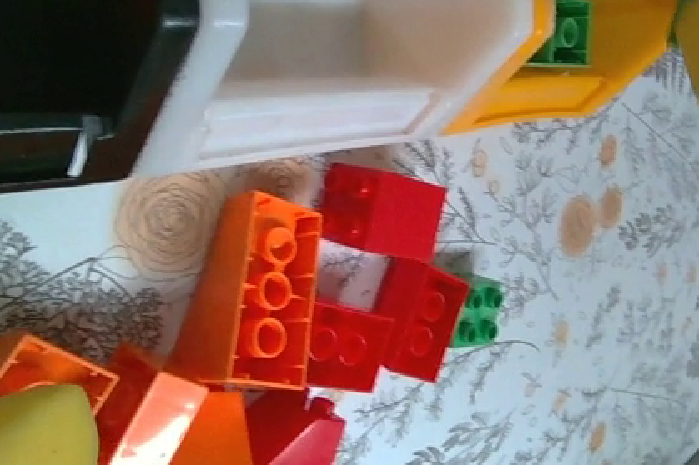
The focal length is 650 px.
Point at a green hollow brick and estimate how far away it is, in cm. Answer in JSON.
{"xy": [476, 325], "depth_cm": 30.9}
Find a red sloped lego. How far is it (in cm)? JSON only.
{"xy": [381, 212], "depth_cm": 24.6}
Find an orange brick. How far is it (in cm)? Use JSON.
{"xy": [20, 362], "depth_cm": 17.5}
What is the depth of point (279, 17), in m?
0.24
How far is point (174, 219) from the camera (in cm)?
22.3
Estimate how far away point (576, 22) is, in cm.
31.0
